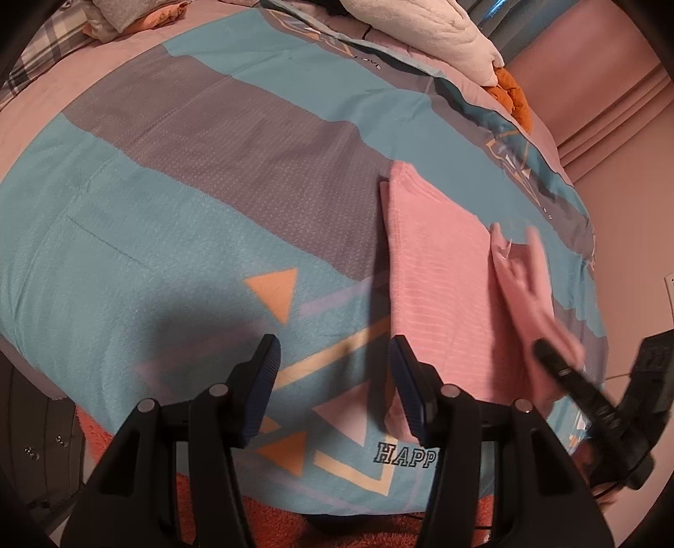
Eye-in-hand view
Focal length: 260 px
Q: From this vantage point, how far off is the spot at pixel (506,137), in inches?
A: 19.5
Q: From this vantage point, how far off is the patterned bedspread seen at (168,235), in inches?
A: 5.7
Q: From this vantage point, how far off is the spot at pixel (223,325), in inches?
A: 5.6
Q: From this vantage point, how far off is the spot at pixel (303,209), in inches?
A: 7.7
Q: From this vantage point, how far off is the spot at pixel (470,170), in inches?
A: 14.3
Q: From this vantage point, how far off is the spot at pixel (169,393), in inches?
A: 4.5
